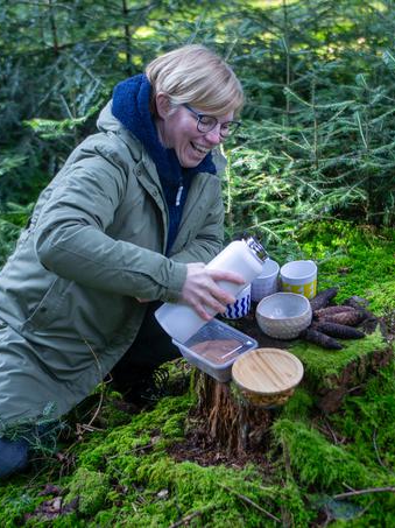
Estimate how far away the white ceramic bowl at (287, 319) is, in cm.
239.6
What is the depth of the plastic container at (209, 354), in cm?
229.3
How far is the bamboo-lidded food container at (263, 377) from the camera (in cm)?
204.1
